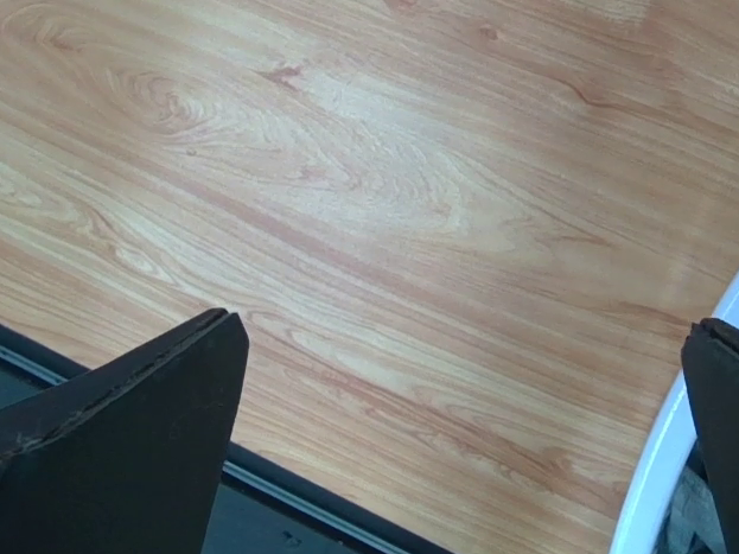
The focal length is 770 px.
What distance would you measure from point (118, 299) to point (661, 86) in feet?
1.058

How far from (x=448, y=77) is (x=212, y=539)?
0.295 meters

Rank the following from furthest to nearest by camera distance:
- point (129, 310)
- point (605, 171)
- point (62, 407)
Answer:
point (129, 310)
point (605, 171)
point (62, 407)

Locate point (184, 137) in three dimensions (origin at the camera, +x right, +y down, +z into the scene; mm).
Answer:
(-100, -78, 433)

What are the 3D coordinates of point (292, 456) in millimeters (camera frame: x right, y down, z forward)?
(-41, 100, 442)

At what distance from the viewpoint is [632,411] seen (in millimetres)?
373

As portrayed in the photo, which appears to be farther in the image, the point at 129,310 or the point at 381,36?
the point at 129,310

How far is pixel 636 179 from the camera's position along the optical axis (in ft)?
1.166

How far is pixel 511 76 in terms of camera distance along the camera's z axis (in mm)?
368

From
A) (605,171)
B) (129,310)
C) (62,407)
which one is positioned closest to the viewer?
(62,407)

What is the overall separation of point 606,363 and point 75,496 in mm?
319

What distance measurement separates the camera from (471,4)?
36.9 centimetres

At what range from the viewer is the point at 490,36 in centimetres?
36.8

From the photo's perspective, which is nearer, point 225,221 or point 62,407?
point 62,407

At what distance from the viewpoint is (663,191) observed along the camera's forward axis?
1.155 ft

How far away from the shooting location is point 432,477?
0.416m

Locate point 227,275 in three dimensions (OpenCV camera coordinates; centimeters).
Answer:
(-7.7, -0.1, 43.8)

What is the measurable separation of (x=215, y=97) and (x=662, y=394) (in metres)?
0.282

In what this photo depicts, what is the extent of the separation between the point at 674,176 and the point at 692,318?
0.229 feet

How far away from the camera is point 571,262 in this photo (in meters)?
0.372

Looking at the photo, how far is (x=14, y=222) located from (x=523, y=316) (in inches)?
12.08

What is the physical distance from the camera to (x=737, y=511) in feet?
0.378

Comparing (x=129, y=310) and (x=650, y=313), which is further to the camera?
(x=129, y=310)
